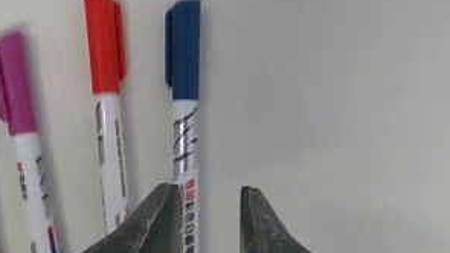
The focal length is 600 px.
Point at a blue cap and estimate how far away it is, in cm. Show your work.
Position in the image: (183, 16)
Endpoints: (183, 0), (183, 99)
Span in pixels = 99 - 0 = 99 px
Real span ~ 4.0 cm
Depth = focal length * real span / span in pixels = 600 * 4.0 / 99 = 24.2 cm
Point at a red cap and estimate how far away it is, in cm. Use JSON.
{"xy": [102, 12], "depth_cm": 23.7}
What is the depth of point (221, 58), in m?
0.249
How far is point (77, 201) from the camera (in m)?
0.238
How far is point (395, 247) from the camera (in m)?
0.251
